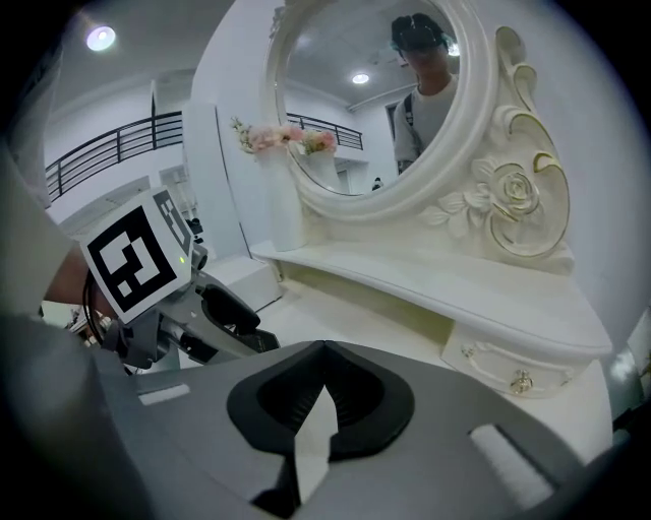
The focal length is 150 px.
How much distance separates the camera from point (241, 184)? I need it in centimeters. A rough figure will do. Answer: Approx. 77 centimeters
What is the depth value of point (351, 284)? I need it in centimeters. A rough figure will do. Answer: Approx. 34 centimeters
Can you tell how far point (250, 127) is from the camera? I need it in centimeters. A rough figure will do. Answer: Approx. 26 centimeters
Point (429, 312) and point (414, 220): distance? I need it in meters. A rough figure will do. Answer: Approx. 0.15 meters
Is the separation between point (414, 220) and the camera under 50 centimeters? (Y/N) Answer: Y
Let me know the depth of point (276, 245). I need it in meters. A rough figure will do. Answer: Approx. 0.37 meters
